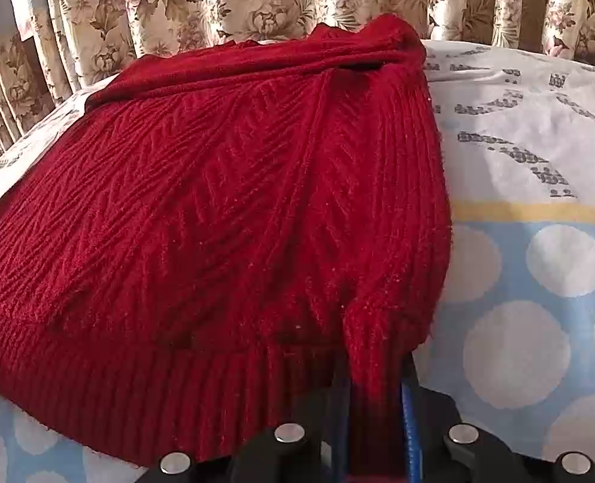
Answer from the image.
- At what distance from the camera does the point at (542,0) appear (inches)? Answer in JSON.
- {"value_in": 18.4}
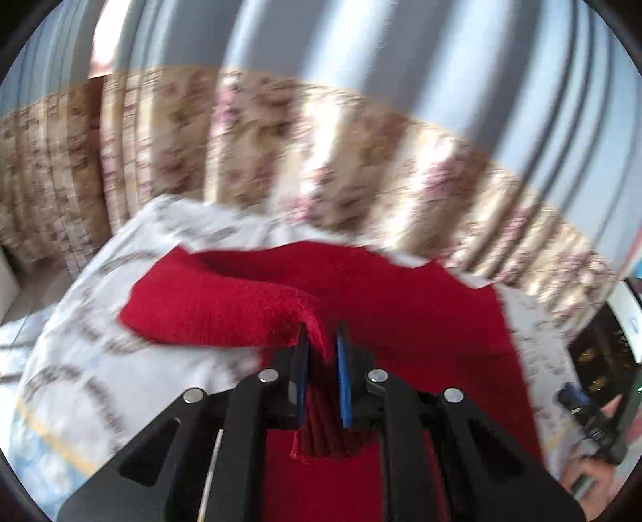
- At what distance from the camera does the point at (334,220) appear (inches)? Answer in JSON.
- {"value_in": 24.2}
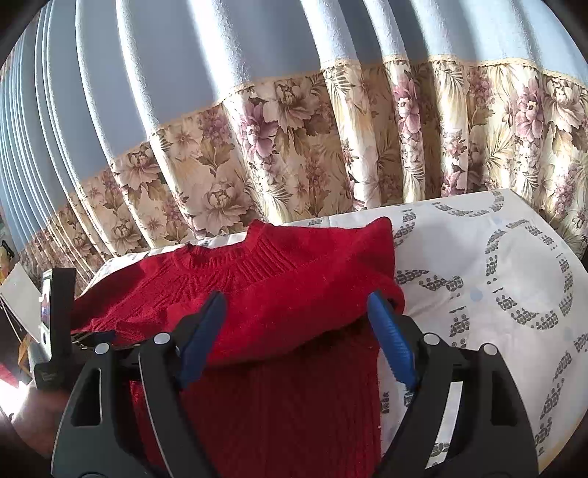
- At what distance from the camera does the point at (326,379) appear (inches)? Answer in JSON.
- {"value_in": 5.9}
